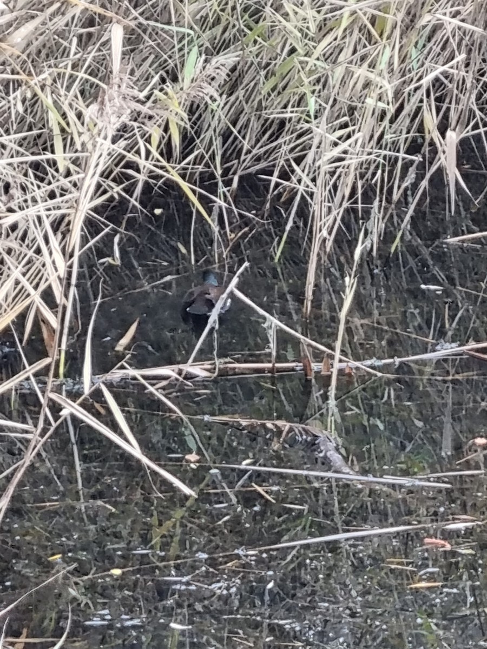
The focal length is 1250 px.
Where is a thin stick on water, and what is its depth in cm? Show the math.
Location: (301, 335)
Edge pixels: (234, 294), (380, 376)
Span in pixels = sqrt((380 - 234)^2 + (376 - 294)^2) = 167 px
Actual span ≈ 64.6 cm
Depth = focal length * actual span / span in pixels = 1250 * 64.6 / 167 = 483.5 cm
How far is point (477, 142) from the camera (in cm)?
662.9
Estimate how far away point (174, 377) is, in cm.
488.8
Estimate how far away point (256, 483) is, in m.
4.392
